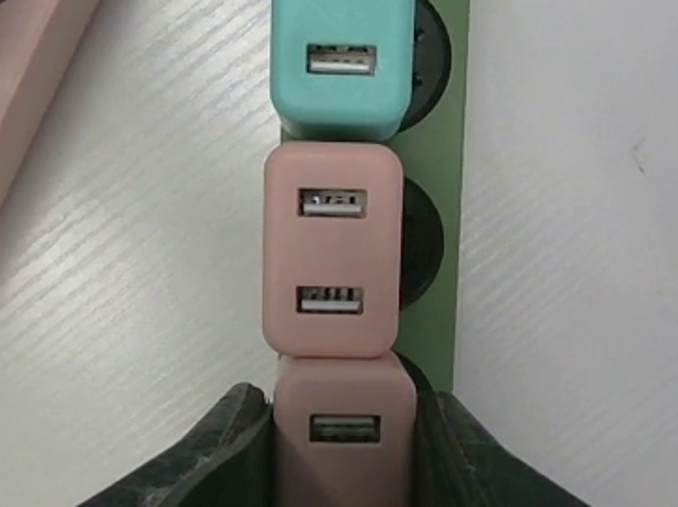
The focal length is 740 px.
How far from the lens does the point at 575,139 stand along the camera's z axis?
211 mm

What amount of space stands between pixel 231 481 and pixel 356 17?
8.2 cm

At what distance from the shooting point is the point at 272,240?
0.134 m

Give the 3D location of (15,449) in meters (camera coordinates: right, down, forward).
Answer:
(-0.095, 0.058, 0.213)

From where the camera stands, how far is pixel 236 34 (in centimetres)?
20.6

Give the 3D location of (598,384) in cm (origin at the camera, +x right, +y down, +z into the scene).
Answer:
(7.8, 3.9, 21.6)

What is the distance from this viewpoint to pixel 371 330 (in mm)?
134

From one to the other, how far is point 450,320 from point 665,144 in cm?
8.6

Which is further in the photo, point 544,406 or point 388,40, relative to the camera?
point 544,406

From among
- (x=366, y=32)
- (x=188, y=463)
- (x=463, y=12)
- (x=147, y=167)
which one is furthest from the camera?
(x=147, y=167)

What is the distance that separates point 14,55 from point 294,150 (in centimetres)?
8.7

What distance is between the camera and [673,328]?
0.708ft

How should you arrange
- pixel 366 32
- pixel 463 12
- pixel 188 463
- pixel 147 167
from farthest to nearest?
pixel 147 167 → pixel 463 12 → pixel 366 32 → pixel 188 463

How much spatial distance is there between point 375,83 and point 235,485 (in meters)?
0.073

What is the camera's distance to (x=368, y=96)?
0.435 ft

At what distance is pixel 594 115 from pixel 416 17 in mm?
65

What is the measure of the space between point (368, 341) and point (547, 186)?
101 millimetres

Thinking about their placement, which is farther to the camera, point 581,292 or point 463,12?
point 581,292

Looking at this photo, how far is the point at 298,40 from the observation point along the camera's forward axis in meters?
0.132

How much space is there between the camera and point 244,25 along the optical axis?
0.206 metres

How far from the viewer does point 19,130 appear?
0.629ft

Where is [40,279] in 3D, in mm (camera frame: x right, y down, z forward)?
(-84, 8, 209)

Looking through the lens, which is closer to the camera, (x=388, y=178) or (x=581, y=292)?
(x=388, y=178)
